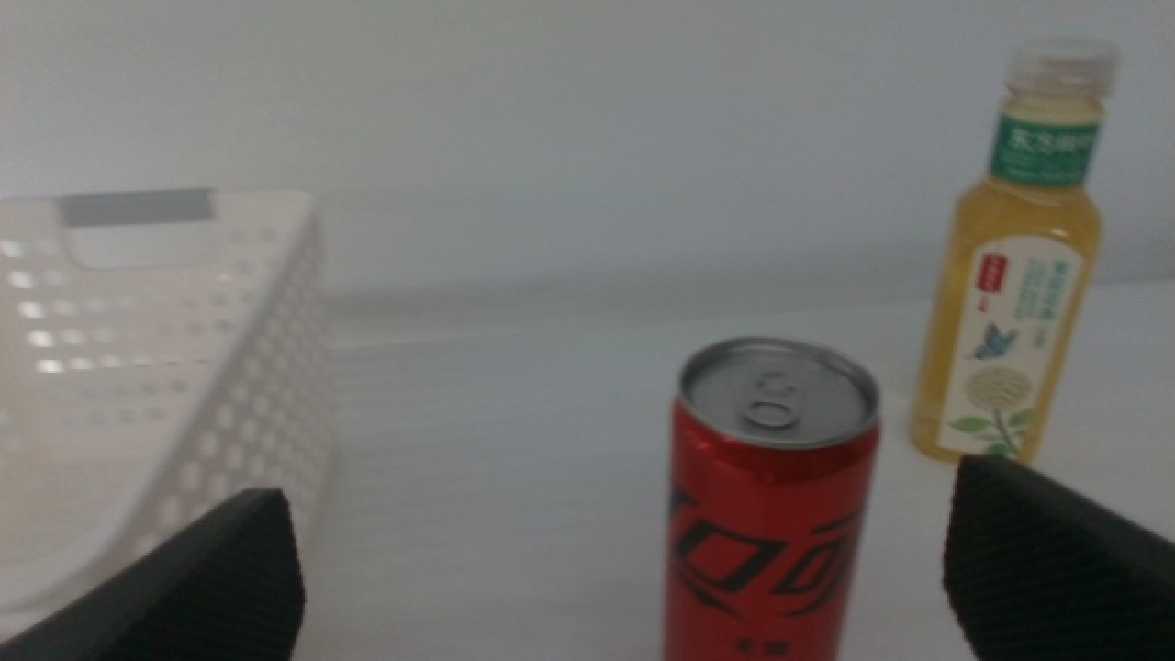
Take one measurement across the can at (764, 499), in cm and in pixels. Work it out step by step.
Real size: about 5.2 cm
Edge pixels: (668, 497), (864, 503)
Size in the image = sqrt((864 - 668)^2 + (503 - 497)^2) = 196 px
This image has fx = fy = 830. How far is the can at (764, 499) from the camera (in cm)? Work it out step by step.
Depth = focal length * real size / size in the image = 830 * 5.2 / 196 = 22.0 cm
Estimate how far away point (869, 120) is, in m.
0.561
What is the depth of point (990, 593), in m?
0.102
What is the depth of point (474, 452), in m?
0.445
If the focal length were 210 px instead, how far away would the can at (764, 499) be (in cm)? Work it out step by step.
Depth = focal length * real size / size in the image = 210 * 5.2 / 196 = 5.6 cm
